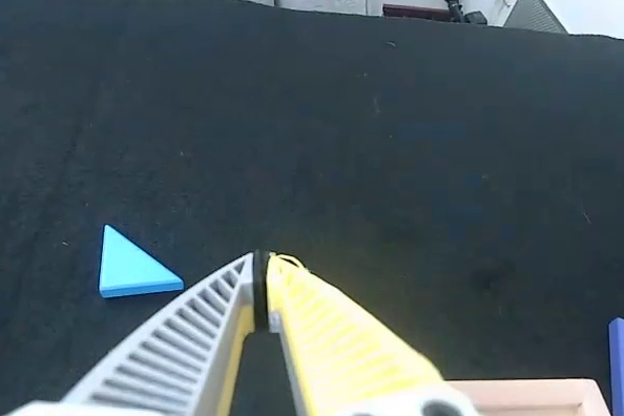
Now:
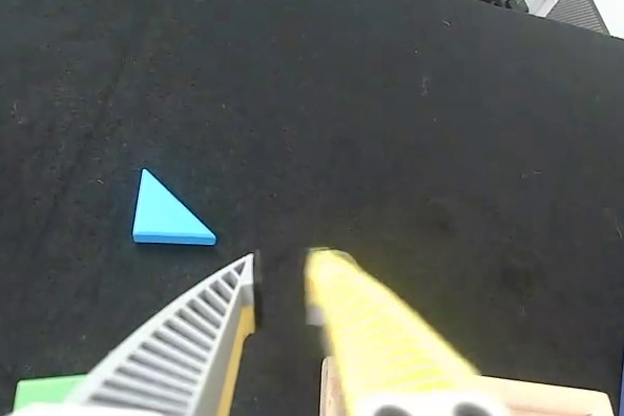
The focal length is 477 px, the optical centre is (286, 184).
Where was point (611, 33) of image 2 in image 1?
[569, 31]
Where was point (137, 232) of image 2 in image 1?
[104, 288]
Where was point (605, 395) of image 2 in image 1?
[593, 381]
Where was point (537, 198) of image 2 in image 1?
[499, 196]
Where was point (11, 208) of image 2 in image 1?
out of view
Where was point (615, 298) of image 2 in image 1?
[590, 284]
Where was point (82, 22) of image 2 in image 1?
[37, 95]
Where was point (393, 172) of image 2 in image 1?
[354, 193]
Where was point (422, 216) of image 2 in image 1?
[388, 231]
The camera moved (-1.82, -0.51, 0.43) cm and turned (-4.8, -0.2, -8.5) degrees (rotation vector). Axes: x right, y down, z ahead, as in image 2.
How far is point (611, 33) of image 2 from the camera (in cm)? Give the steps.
Same point in image 1: (569, 31)
Lens distortion: small
Corrected for the turn = (569, 31) rotated by (4.8, 0.2, 8.5) degrees = (602, 31)
Shift in x = 602 - 611 = -9 px, too small to triangulate
Depth by eye ~ 87.8 cm
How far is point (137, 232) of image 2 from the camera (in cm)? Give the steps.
Same point in image 1: (104, 288)
Lens distortion: small
Corrected for the turn = (104, 288) rotated by (4.8, 0.2, 8.5) degrees = (98, 219)
Shift in x = 98 - 137 = -39 px
Pixels from centre = 98 - 286 = -188 px
Depth = (focal length * move right - pixels from centre * move ahead) / shift = (477 * (-1.82) - (-188) * 0.43) / (-39) = (-868.14 - (-80.84)) / (-39) = -787.3 / (-39) = 20.2 cm
